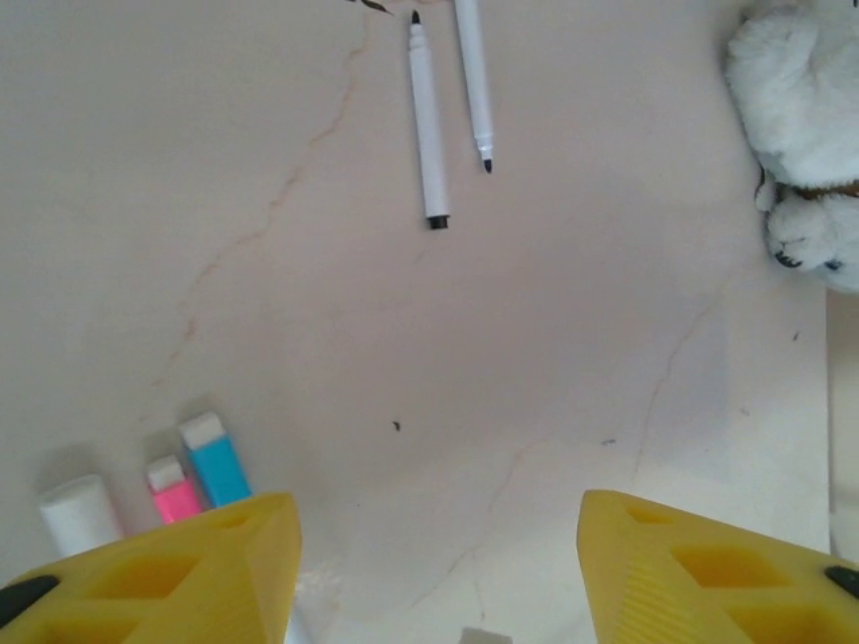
<question>what's the side-to-side gap from the fingers to the white plush toy
Report lengths in m.</question>
<answer>Right by 0.251 m</answer>
<question>Would the gripper still be short of the white plush toy after advancing 0.2 m in the direction it points?</question>
<answer>Yep</answer>
<question>Which vertical way does the arm shift, in its camera's picture, to aim straight at the white plush toy?</question>
<answer>Up</answer>
<question>How much farther forward along the approach axis is the blue cap than the fingertips in m?</question>
<answer>0.062 m</answer>
<question>What's the sideways correction so the jaws line up with the blue cap in m?</question>
<answer>Left by 0.071 m</answer>
